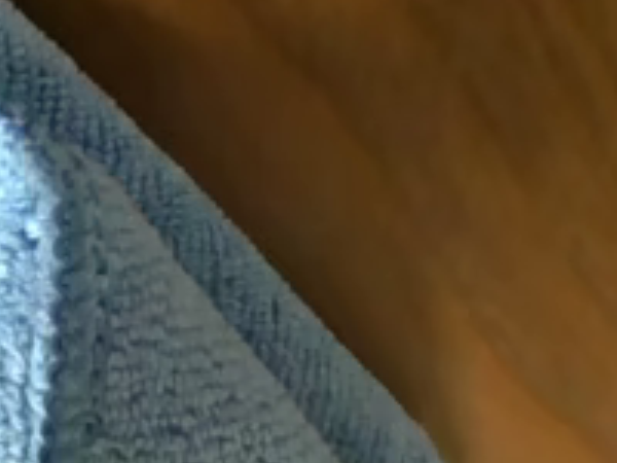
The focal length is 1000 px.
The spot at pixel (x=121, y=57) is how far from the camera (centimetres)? 11.5 cm
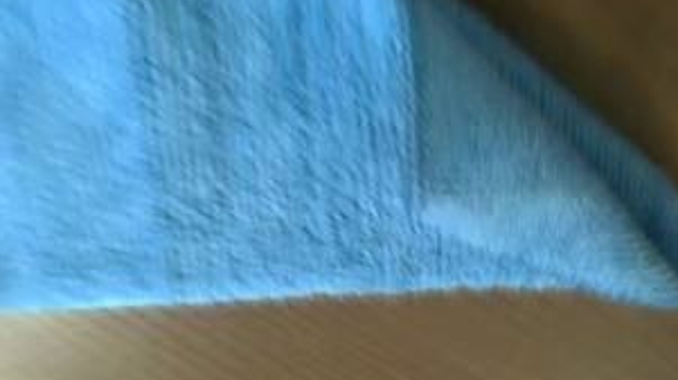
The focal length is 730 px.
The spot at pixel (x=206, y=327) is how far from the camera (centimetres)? 21.0 cm
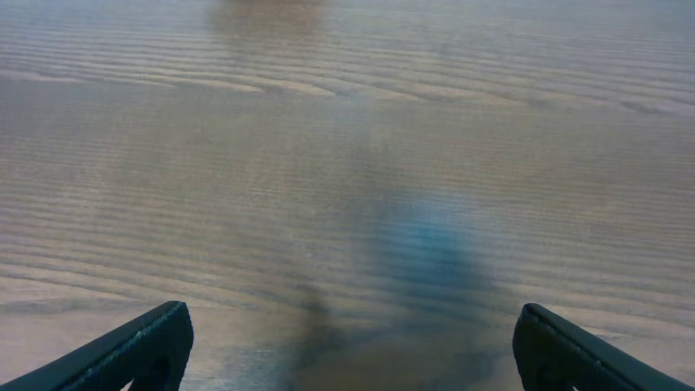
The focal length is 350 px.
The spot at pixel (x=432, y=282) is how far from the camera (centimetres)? 20.6 cm
